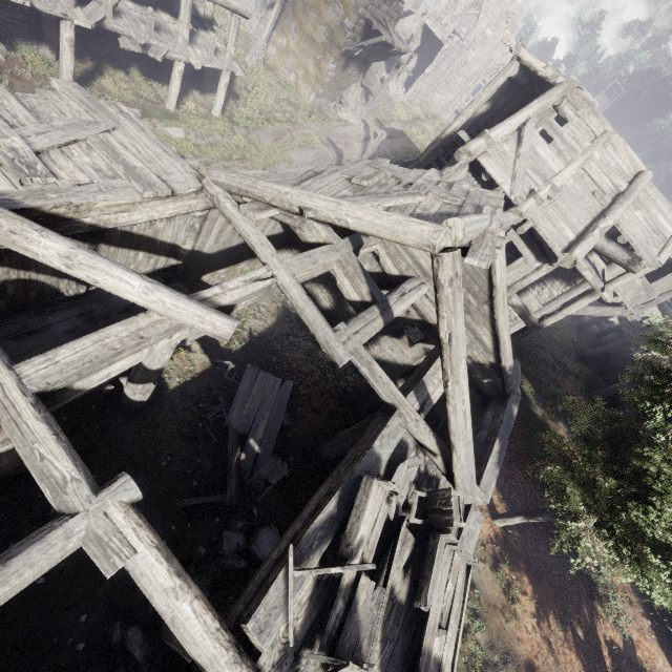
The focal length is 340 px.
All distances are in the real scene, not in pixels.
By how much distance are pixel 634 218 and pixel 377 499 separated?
14095 mm

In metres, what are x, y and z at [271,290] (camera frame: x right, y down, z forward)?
(-1.38, -0.97, 7.16)

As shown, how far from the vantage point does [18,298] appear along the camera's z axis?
6359 millimetres

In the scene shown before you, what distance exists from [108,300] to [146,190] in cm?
324

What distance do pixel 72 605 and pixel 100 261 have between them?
6.18 metres

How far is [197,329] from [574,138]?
14.8 meters

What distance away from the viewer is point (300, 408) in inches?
423

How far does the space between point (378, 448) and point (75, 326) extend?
6791mm

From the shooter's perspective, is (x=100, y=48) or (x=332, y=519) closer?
(x=332, y=519)

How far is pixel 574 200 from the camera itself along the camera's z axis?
1158cm

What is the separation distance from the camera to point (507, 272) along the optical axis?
12336 millimetres

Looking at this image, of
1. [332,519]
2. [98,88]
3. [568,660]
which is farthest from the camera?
[98,88]

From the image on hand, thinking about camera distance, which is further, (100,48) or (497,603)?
(100,48)

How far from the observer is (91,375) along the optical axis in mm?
4609

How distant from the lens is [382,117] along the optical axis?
3194cm

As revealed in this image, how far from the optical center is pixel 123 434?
803 cm

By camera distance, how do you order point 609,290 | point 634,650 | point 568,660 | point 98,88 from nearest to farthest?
point 568,660
point 634,650
point 609,290
point 98,88

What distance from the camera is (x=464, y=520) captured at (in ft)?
22.0

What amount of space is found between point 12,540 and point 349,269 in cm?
870

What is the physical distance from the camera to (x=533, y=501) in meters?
12.6

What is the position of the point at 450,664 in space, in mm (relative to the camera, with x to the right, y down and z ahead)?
(1686, 4810, 4926)

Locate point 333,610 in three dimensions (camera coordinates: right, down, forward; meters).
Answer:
(-0.03, 3.53, 4.32)

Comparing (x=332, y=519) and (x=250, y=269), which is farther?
(x=250, y=269)
